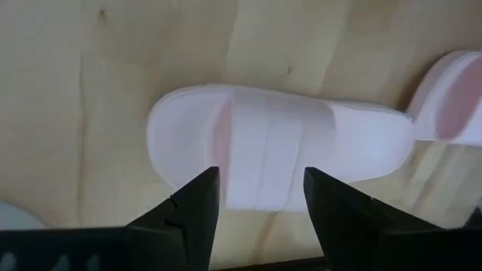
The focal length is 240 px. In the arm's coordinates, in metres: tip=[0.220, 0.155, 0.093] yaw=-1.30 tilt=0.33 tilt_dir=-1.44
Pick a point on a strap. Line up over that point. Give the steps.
Strap: pixel (266, 162)
Spot straight below the gripper: (233, 139)
Offset right in the image: about 0.022 m
Offset up in the image: about -0.019 m
Image right, in the arm's axes = (cos(yaw), sin(yaw)) = (cos(-1.30), sin(-1.30)) = (0.267, -0.964)
Image up, in the arm's axes = (-sin(yaw), cos(yaw)) = (0.964, 0.267)
Move = offset right * image right + offset up * image up = 0.022 * (0.267, -0.964) + (-0.019) * (0.964, 0.267) = (-0.012, -0.026) m
New position = tip + move = (0.220, 0.155) + (-0.012, -0.026) = (0.208, 0.129) m
Distance to move = sqrt((-0.012)^2 + (-0.026)^2) = 0.029 m
Already lined up (within 0.02 m)? 0.029 >= 0.02, so no
